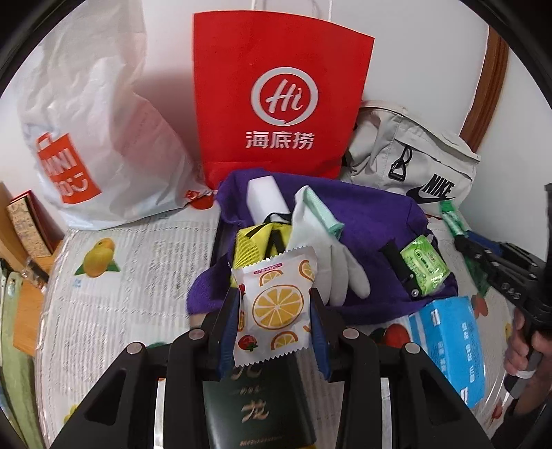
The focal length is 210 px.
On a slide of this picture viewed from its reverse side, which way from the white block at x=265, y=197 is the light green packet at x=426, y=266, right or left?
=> left
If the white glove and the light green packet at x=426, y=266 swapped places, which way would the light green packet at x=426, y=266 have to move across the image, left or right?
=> left
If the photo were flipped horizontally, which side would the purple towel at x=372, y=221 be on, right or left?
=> left
